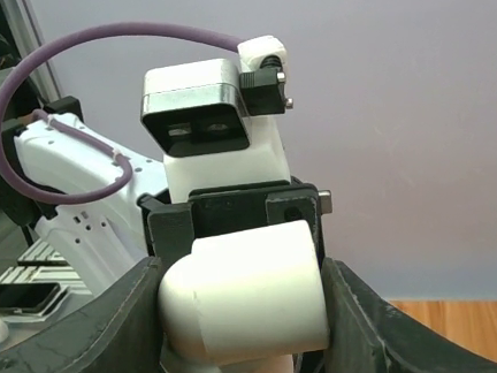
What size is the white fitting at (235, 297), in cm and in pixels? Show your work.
Actual size ≈ 4.0 cm
Opposite edges: (161, 311), (320, 283)
Size in the image = √((320 − 161)² + (311 − 283)²) = 161 px
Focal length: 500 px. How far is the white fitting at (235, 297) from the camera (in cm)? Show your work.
Distance from the camera = focal length × actual size ÷ size in the image = 500 × 4.0 ÷ 161 = 12.4 cm
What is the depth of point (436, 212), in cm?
72.1
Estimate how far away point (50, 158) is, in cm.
44.2
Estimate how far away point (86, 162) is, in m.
0.423
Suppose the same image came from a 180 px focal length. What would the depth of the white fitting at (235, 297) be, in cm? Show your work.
Distance from the camera = focal length × actual size ÷ size in the image = 180 × 4.0 ÷ 161 = 4.5 cm
